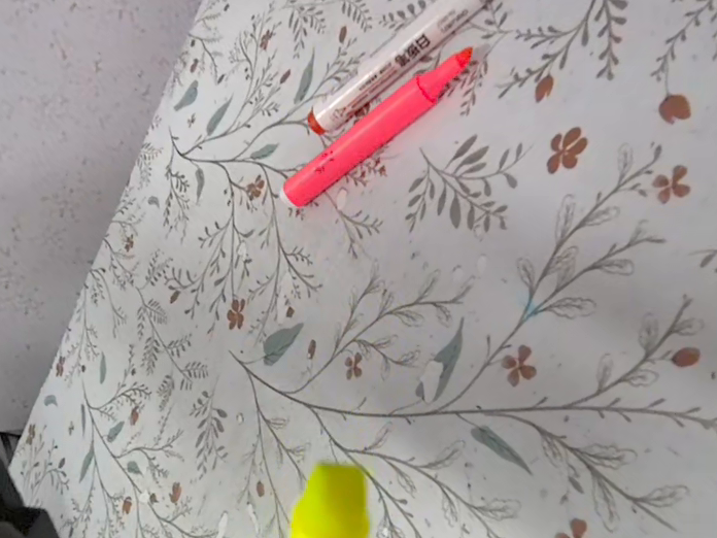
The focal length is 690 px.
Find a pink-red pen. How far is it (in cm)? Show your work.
Location: (374, 126)
Edges: (287, 199), (472, 54)
Size in the image = sqrt((472 - 287)^2 + (199 - 54)^2) = 235 px
Real size ≈ 11.5 cm
Distance = focal length * real size / size in the image = 690 * 11.5 / 235 = 33.8 cm
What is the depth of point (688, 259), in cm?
21.9
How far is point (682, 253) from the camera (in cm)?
22.1
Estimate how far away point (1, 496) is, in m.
0.17
